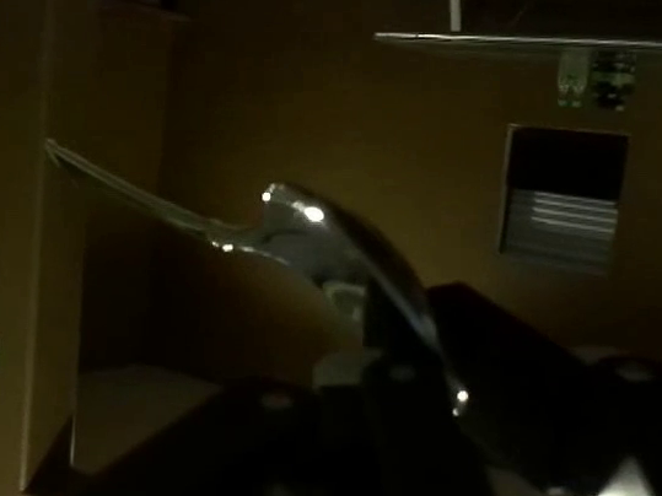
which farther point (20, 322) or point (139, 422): Point (139, 422).
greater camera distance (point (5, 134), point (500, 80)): Point (500, 80).
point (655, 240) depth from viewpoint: 313 cm.
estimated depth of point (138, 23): 318 cm.
